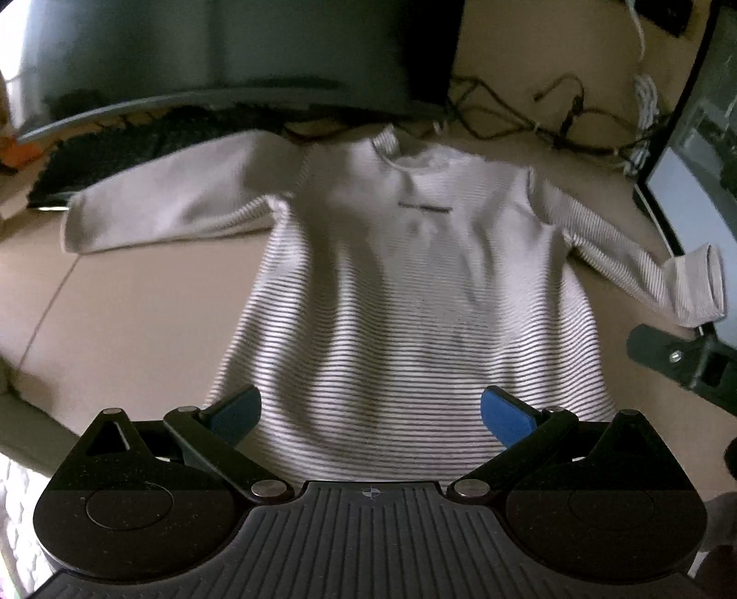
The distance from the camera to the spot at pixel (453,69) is 25.3 cm.
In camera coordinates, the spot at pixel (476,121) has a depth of 45.3 cm.
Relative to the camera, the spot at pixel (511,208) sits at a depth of 34.2 cm.
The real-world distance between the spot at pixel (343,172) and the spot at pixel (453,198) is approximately 12.2 cm.
